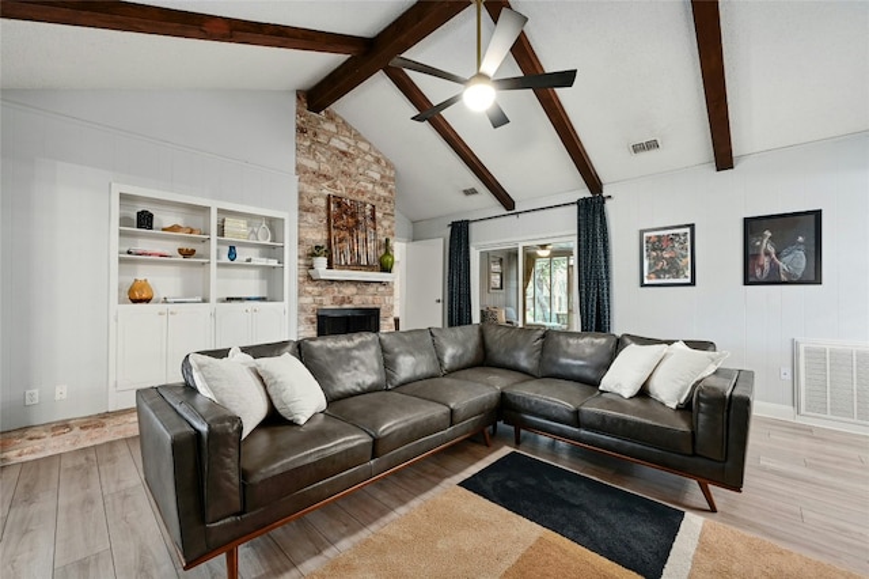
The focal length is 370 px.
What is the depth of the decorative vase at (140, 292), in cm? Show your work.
Edge pixels: (127, 291), (153, 291)
Real size ≈ 24.5 cm
Apparent size = 153 - 127 = 26 px
Depth = focal length * real size / apparent size = 370 * 24.5 / 26 = 348.7 cm
